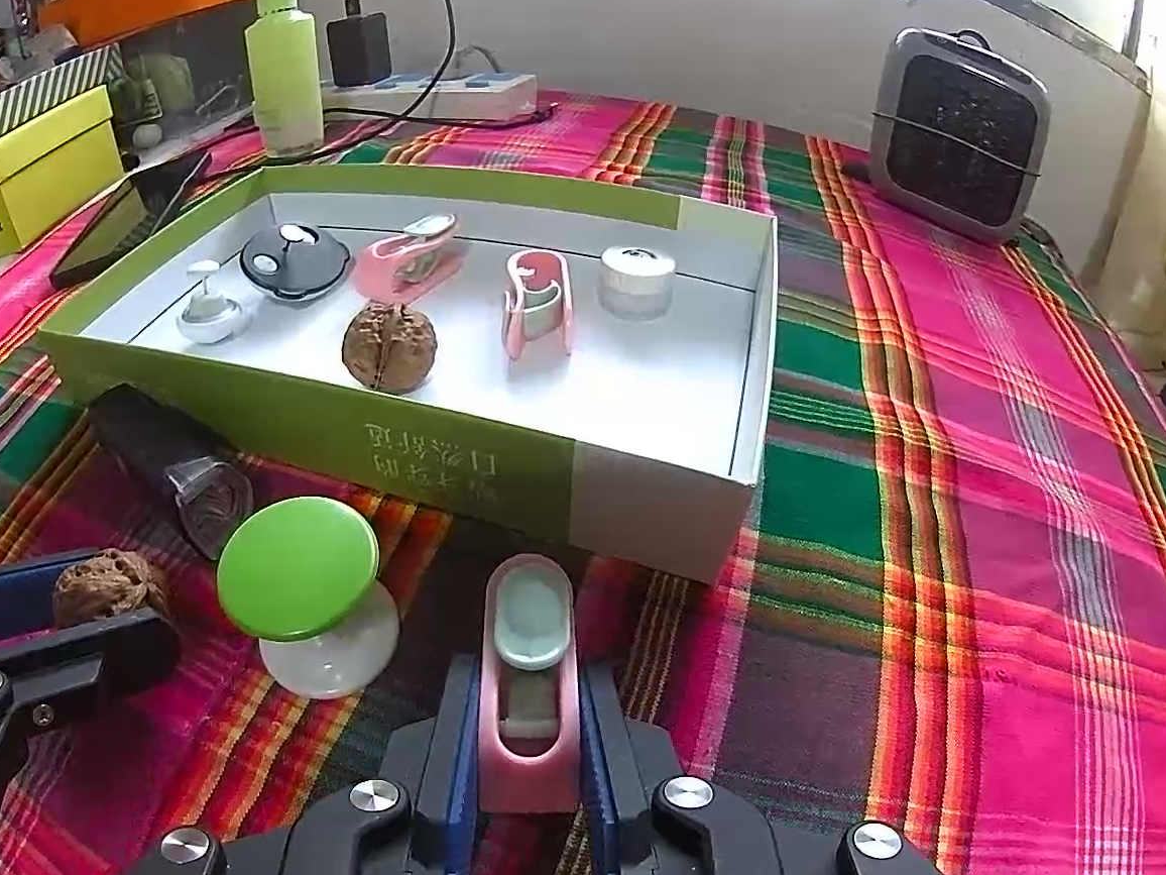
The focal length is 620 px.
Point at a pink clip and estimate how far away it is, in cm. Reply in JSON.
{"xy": [539, 774], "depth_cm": 10.1}
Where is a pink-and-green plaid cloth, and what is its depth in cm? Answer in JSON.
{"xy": [970, 624], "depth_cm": 13.3}
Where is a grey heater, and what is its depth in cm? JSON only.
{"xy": [959, 122], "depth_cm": 25.3}
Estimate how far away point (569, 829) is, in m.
0.110
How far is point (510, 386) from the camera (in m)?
0.190
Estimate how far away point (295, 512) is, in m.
0.123
